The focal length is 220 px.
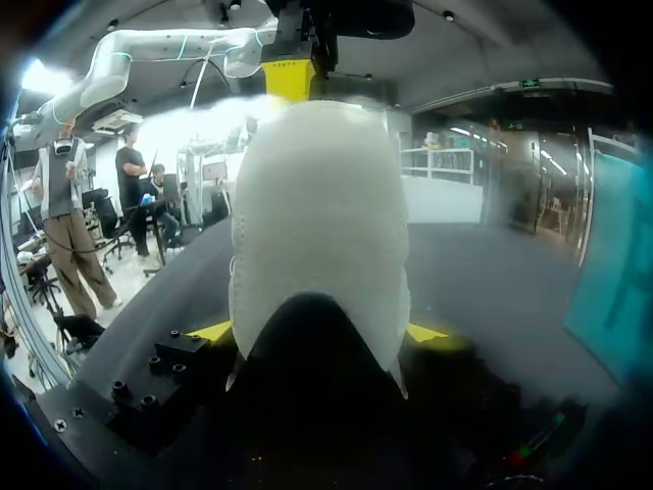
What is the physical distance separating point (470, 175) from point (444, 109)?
7.022ft

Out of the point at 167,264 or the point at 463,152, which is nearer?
the point at 167,264

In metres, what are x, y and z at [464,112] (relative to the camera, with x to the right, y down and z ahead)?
(3.025, -2.816, 3.070)

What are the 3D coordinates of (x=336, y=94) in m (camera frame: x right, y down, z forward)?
(0.364, -3.409, 3.911)

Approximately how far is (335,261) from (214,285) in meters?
0.171

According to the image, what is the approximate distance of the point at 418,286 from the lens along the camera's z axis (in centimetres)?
19.0

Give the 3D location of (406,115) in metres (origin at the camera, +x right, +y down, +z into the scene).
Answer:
(2.115, -3.214, 4.235)

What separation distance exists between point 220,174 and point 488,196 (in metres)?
4.939

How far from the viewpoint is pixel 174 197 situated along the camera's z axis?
1.852m

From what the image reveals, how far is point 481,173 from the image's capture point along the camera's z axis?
252.9cm

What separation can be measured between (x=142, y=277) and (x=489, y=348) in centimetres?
258.0

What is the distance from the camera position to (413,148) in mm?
4372

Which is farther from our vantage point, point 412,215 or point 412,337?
point 412,215

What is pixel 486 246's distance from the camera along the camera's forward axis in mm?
287

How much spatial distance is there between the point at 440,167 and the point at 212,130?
12.303 ft

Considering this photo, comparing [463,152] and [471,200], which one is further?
[463,152]

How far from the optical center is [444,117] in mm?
3725

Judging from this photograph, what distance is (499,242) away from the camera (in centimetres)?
30.7

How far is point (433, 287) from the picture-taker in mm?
185

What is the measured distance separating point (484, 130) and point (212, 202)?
5490 mm

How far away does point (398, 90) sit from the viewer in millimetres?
3896

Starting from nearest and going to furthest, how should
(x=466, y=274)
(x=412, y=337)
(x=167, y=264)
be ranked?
(x=412, y=337) → (x=466, y=274) → (x=167, y=264)

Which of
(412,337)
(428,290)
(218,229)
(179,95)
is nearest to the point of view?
(412,337)
